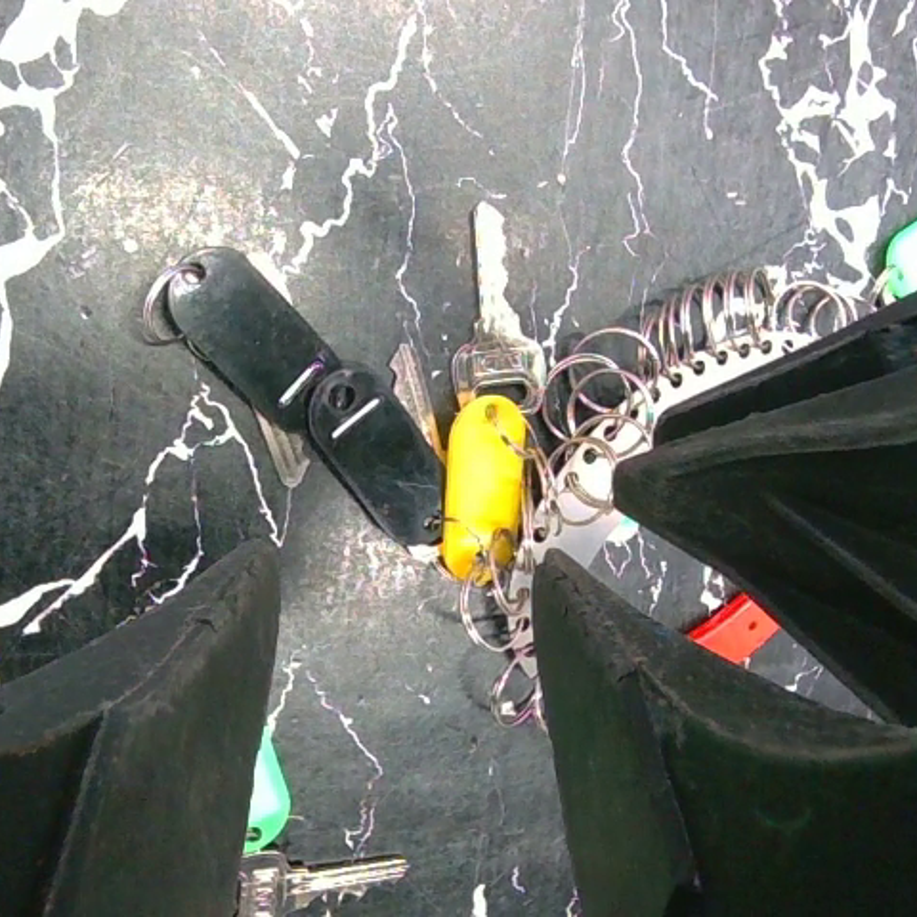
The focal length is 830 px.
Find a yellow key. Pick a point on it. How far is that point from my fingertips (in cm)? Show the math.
Where the fingertips would meet: pixel (401, 564), depth ≈ 14.9 cm
Yellow key: pixel (482, 459), depth ≈ 20.1 cm
Ahead = object depth - fingertip depth = 20.1 - 14.9 = 5.2 cm
Right of the fingertips ≈ 1.9 cm
Down from the fingertips ≈ -1.9 cm
Straight-line distance = √(ahead² + right² + down²) = √(5.2² + 1.9² + (-1.9)²) = 5.9 cm
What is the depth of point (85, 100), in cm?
16.8
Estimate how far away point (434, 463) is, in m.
0.198
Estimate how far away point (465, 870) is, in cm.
23.0
